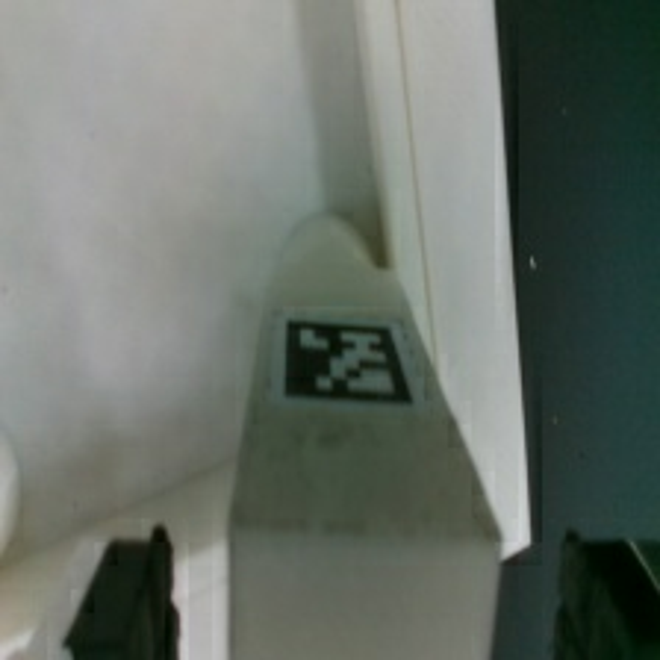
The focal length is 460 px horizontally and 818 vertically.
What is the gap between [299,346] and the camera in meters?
0.086

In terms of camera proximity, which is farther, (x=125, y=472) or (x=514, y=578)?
(x=514, y=578)

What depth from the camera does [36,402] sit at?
138mm

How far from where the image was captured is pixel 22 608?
0.130 meters

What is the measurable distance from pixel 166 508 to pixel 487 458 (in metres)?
0.093

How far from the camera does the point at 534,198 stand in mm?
141

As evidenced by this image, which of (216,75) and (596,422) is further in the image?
(596,422)

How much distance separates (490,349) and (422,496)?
66mm

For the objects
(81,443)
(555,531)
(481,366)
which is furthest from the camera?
(555,531)

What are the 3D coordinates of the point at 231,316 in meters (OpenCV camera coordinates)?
(-0.031, -0.001, 0.138)

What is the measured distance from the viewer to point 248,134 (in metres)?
0.129

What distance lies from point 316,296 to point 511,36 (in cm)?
7.4

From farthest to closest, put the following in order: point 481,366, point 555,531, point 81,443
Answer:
1. point 555,531
2. point 81,443
3. point 481,366

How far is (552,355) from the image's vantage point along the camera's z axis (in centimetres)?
15.1

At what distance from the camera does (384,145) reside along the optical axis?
107 mm

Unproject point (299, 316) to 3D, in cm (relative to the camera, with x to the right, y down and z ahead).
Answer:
(-0.7, -0.1, 9.5)

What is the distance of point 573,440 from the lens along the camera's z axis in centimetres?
15.8

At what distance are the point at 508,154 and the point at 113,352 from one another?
12.1 centimetres

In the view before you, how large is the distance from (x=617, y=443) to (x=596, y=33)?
0.077 meters

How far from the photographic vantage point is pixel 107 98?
12.5 centimetres

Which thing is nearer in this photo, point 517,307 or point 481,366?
point 481,366

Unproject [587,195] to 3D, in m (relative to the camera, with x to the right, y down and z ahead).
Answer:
(0.077, -0.022, 0.143)
